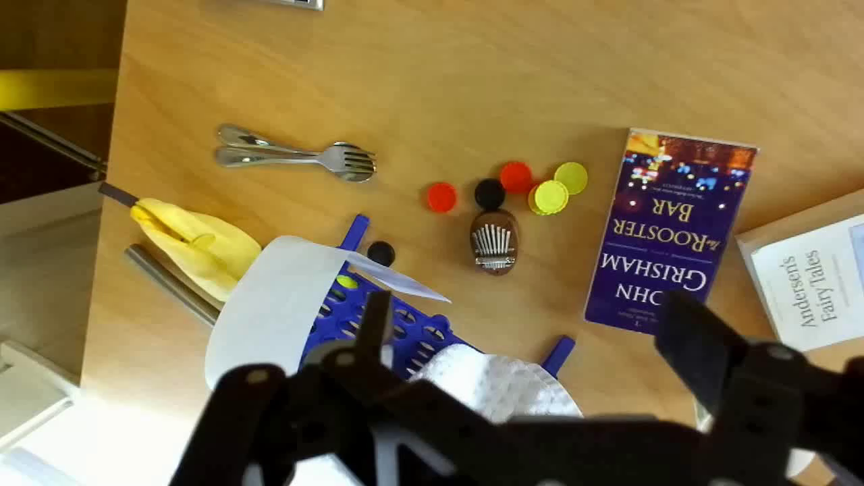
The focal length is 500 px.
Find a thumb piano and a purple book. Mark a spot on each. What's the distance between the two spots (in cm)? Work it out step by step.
Thumb piano: at (495, 241), depth ≈ 49.7 cm
Purple book: at (667, 230), depth ≈ 45.2 cm
Offset across the image ≈ 15.2 cm
Depth offset = 49.7 - 45.2 = 4.5 cm
Straight-line distance = √(offset across the image² + depth offset²) = √(15.2² + 4.5²) = 15.9 cm
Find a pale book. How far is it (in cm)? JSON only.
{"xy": [810, 276], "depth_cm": 43.4}
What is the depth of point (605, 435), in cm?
9.1
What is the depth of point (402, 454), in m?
0.096
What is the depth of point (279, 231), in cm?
58.3
